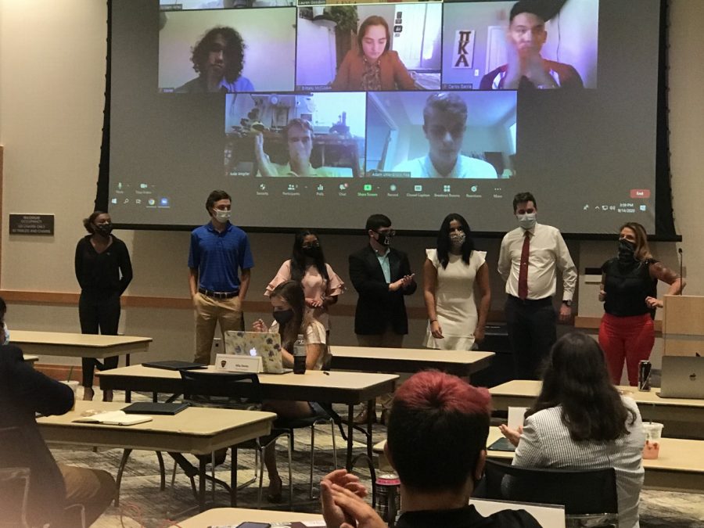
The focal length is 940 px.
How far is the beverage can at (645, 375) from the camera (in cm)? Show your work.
Edges: (645, 359), (644, 390)
Real span ≈ 15.2 cm
Span in the image = sqrt((645 - 644)^2 + (390 - 359)^2) = 31 px
Depth = focal length * real span / span in the image = 940 * 15.2 / 31 = 460.9 cm
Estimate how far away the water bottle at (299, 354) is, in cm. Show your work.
Edges: (299, 334), (299, 374)
Real span ≈ 20.6 cm
Span in the image = 374 - 334 = 40 px
Depth = focal length * real span / span in the image = 940 * 20.6 / 40 = 484.1 cm
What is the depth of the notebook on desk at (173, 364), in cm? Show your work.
Edges: (142, 366), (204, 366)
Real span ≈ 33.6 cm
Span in the image = 204 - 142 = 62 px
Depth = focal length * real span / span in the image = 940 * 33.6 / 62 = 509.4 cm
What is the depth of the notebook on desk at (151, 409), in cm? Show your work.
Edges: (122, 408), (186, 408)
Real span ≈ 26.1 cm
Span in the image = 186 - 122 = 64 px
Depth = focal length * real span / span in the image = 940 * 26.1 / 64 = 383.3 cm
